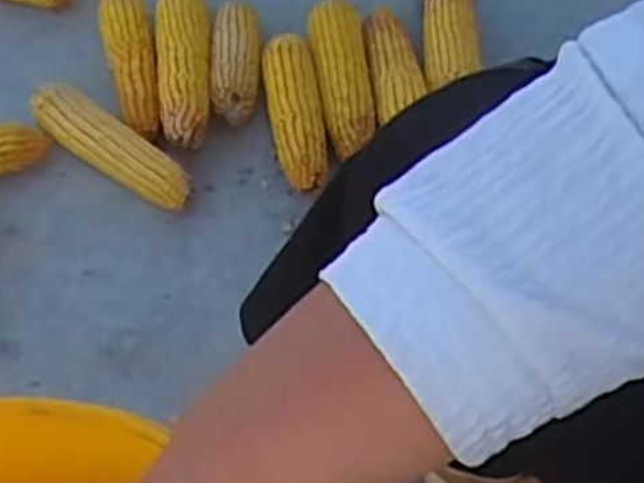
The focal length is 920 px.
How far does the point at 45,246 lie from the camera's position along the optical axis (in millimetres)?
805

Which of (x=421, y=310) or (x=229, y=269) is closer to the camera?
(x=421, y=310)

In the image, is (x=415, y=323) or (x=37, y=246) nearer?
(x=415, y=323)

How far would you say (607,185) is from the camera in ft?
0.869

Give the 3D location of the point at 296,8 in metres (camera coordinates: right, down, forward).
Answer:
(-0.029, -0.258, 1.012)

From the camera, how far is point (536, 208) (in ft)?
0.878

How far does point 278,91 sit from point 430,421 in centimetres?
60.6

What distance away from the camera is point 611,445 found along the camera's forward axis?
38.5cm

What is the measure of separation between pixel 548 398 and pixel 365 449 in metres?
0.058

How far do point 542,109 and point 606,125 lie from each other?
0.020 metres

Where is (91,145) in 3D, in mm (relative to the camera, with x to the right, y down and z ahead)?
(-209, -87, 824)

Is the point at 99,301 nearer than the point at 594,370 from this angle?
No

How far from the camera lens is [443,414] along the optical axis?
270 mm

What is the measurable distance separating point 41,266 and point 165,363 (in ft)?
0.484

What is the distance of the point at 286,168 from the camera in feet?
2.707

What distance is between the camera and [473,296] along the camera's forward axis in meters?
0.264

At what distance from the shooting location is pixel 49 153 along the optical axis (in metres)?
0.839

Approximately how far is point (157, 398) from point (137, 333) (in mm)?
56

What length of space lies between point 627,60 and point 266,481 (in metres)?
0.160

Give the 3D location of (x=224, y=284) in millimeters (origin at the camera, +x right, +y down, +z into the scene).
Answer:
(-85, 37, 799)

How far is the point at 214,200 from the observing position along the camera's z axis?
0.832m
